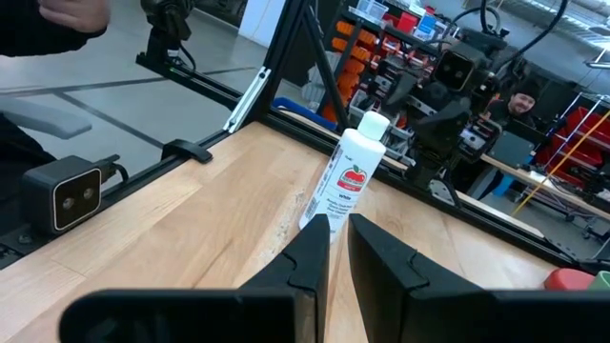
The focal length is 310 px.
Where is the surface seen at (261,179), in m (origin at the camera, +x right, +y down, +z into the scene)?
(-0.064, 0.010, 0.444)

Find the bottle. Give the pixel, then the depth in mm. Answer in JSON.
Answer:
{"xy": [348, 181], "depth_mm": 322}

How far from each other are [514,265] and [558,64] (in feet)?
14.263

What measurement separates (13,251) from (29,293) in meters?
0.041

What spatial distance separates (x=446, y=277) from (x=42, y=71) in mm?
2953

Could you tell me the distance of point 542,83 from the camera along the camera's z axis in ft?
11.544

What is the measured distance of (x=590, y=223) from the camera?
12.981 feet

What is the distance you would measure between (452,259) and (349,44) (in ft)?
7.341

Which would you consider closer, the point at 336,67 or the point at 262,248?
the point at 262,248

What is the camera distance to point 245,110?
0.559m

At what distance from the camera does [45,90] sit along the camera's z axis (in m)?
2.020

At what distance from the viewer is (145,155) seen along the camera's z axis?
1.828 meters

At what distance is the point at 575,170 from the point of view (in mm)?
2398

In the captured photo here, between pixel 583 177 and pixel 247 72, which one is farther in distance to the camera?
pixel 247 72

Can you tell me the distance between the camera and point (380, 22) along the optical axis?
221.5 cm

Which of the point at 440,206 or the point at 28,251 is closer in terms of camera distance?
the point at 28,251

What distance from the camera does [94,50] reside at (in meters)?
2.929

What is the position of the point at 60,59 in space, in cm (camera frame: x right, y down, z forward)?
(-199.4, -91.8, 247.1)
